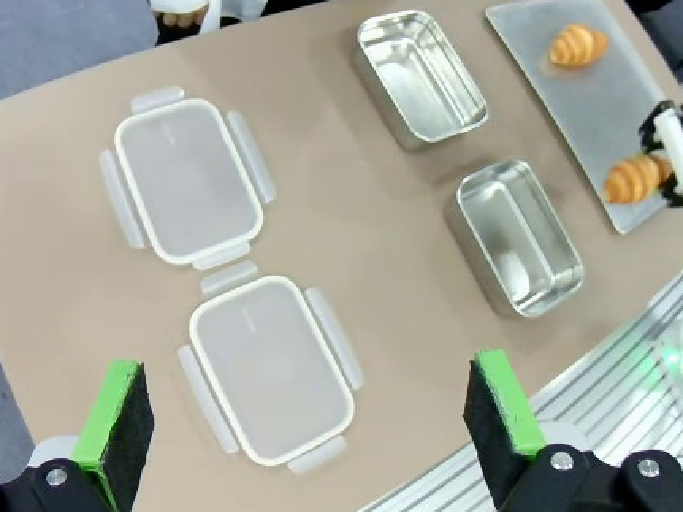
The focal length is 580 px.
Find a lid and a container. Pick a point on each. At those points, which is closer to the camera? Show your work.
Lid: at (279, 385), depth: about 58.9 cm
Container: at (427, 95), depth: about 76.4 cm
Comparison: 58.9 < 76.4
Closer to the camera: lid
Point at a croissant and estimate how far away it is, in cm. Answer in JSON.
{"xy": [579, 45], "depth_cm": 83.2}
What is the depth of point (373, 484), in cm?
57.5
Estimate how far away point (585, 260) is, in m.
0.747
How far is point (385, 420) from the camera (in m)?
0.604
